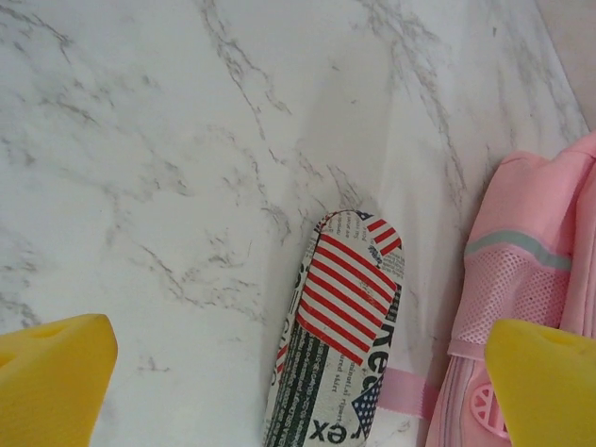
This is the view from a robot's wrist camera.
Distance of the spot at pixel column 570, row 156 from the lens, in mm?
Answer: It's roughly 278 mm from the lens.
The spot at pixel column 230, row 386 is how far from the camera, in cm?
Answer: That's 20.4 cm.
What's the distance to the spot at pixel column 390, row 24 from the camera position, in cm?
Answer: I'd estimate 27.2 cm.
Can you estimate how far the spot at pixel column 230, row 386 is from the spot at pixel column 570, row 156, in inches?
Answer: Best guess: 11.5 in.
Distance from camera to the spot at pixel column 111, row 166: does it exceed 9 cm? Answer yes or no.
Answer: yes
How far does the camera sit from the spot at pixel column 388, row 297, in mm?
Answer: Its depth is about 216 mm.
